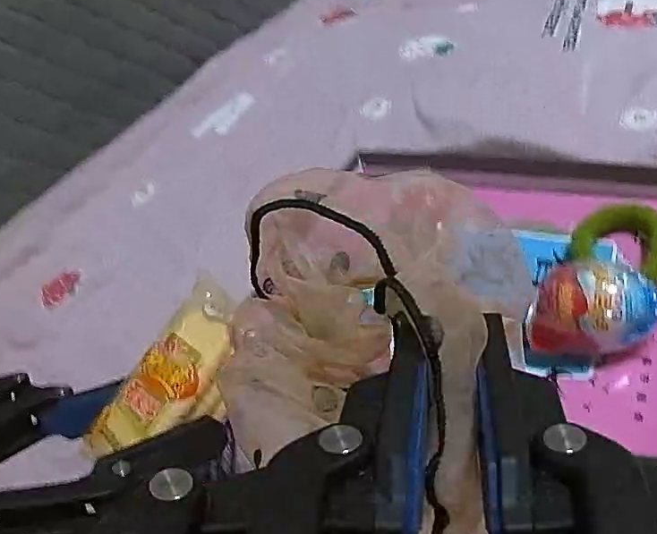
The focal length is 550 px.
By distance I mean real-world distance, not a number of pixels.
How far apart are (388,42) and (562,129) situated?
0.329 m

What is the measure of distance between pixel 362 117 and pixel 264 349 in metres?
0.475

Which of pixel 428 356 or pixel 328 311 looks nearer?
pixel 428 356

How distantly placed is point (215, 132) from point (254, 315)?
55.5 centimetres

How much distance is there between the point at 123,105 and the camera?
0.815 metres

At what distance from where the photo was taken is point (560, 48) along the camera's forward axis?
1.822ft

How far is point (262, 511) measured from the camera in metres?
0.069

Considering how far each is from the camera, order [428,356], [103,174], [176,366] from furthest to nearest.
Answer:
1. [103,174]
2. [176,366]
3. [428,356]

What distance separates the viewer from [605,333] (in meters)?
0.271

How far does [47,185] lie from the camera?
73.0 centimetres

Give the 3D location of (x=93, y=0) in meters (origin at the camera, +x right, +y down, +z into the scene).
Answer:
(-0.393, -0.392, 0.740)

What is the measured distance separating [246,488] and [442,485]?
0.042 meters

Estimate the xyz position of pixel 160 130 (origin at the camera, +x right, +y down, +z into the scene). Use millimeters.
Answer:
(-229, -172, 694)

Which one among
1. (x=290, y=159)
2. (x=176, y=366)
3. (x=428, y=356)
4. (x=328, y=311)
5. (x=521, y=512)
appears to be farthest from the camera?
(x=290, y=159)

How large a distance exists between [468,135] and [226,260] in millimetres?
245

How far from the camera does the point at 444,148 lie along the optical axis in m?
0.483

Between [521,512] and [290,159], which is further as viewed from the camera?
[290,159]

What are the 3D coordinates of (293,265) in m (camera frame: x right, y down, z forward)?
(-0.009, 0.000, 0.134)

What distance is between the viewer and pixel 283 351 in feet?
0.421

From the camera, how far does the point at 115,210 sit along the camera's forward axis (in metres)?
0.583

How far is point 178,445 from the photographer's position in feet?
0.616

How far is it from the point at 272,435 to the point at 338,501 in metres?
0.045

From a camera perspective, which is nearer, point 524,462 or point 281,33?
point 524,462
